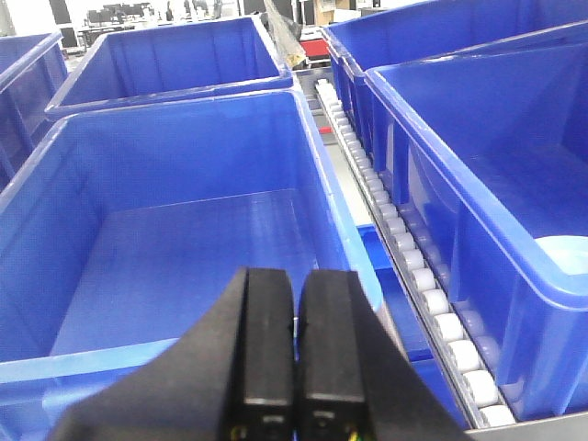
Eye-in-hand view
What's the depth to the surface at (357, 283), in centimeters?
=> approximately 11.5 cm
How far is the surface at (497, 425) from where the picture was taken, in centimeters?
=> approximately 38.0 cm
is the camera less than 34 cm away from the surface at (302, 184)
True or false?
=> false
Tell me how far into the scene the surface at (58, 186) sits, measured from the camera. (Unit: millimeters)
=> approximately 537 mm
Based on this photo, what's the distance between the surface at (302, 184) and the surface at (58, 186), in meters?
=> approximately 0.298 m
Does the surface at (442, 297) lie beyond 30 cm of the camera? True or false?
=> true
